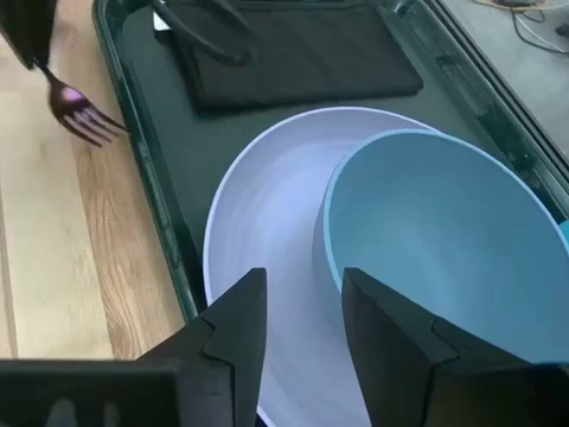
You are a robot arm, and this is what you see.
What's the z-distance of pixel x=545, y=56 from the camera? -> 256 cm
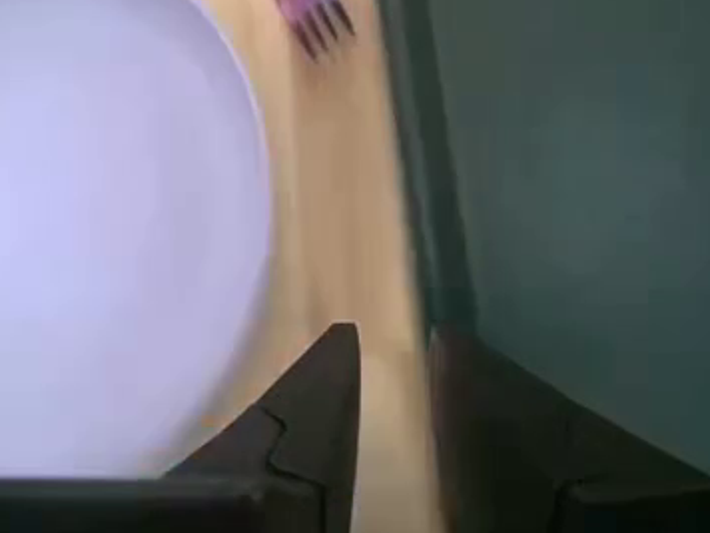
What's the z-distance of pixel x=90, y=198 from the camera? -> 30 cm
